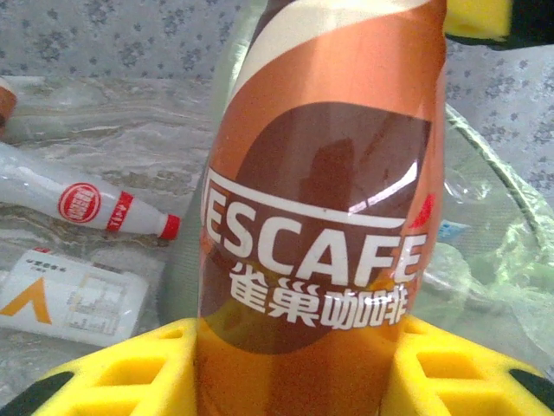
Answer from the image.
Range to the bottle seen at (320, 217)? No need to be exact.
about 2 inches

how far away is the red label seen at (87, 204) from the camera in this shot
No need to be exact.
about 14 inches

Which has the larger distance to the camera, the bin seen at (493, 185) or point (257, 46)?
the bin seen at (493, 185)

